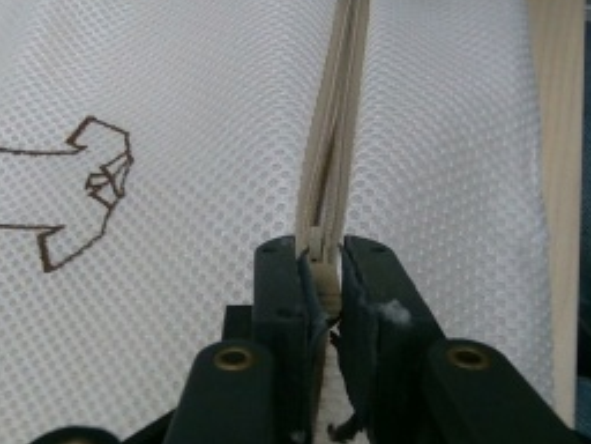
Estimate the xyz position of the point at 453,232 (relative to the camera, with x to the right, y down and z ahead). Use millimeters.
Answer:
(50, 3, 161)

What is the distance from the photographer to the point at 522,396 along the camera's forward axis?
0.061 metres

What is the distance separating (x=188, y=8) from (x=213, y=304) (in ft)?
0.477

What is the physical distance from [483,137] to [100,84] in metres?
0.153

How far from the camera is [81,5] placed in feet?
0.760

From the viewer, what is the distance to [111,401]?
14.4 centimetres

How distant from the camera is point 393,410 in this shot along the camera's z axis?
7.6 cm

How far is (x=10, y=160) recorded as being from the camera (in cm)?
19.0

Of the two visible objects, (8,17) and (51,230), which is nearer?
(51,230)

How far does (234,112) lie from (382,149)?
61 millimetres

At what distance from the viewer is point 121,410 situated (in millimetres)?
142

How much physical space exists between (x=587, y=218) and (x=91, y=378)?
238mm

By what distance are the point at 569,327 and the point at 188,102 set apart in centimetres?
15.7

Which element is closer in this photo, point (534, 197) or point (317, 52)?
point (534, 197)

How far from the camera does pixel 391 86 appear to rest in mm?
188

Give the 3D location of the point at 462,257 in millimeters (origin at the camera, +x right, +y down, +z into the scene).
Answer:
(52, 11, 157)

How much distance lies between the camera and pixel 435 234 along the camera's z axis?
0.524 feet

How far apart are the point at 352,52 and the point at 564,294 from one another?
11.7 centimetres

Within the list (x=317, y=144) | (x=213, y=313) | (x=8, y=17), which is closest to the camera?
(x=213, y=313)

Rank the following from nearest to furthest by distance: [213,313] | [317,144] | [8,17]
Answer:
1. [213,313]
2. [317,144]
3. [8,17]

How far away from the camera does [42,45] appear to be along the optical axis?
0.219 meters

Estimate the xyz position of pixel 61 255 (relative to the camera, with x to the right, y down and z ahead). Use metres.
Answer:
(-0.080, 0.011, 0.168)

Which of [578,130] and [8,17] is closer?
[578,130]
